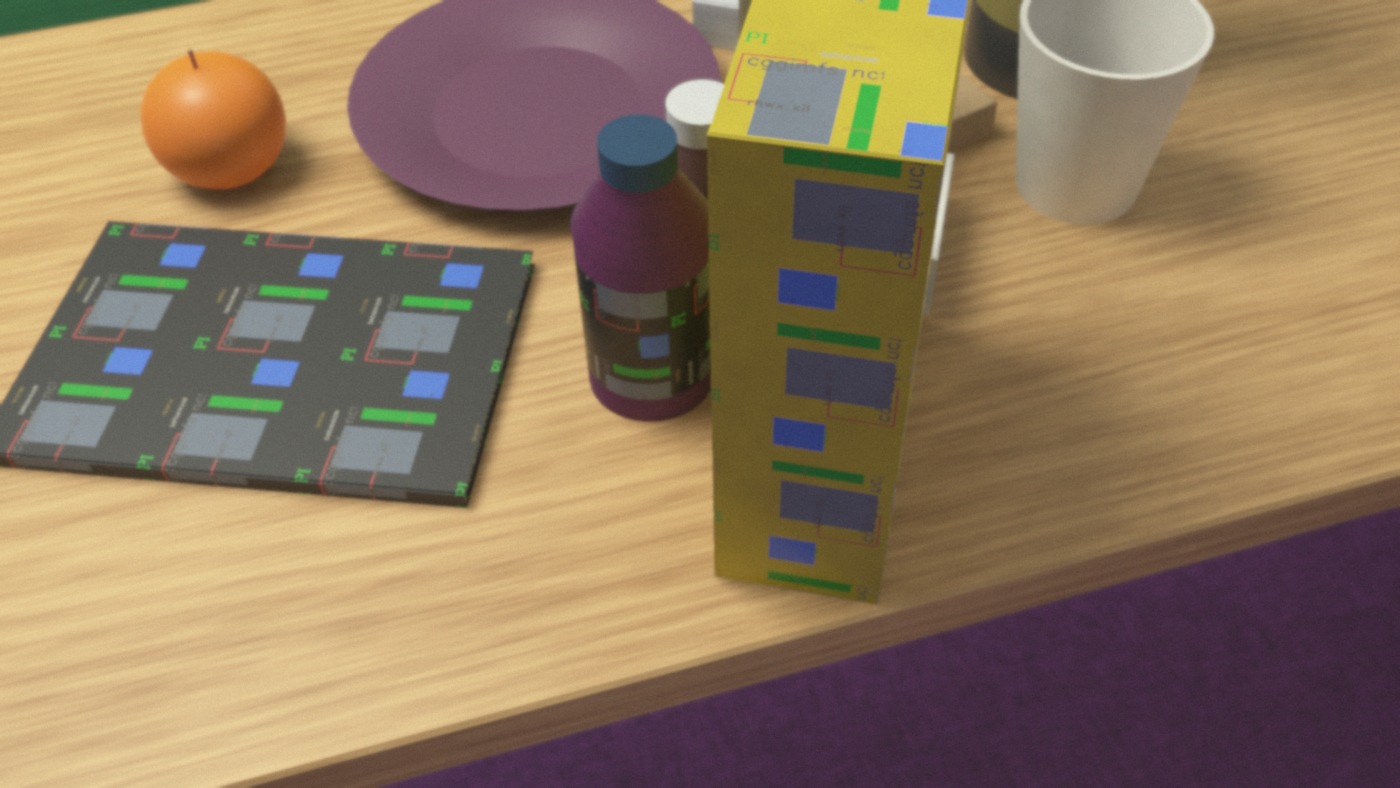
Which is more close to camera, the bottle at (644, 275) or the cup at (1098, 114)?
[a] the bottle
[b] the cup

a

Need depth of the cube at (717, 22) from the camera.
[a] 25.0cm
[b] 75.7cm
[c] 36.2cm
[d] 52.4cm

b

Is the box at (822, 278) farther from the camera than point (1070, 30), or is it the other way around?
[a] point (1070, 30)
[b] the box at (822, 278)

a

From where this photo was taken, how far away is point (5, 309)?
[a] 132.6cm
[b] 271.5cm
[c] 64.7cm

c

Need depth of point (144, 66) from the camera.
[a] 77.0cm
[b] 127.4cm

a

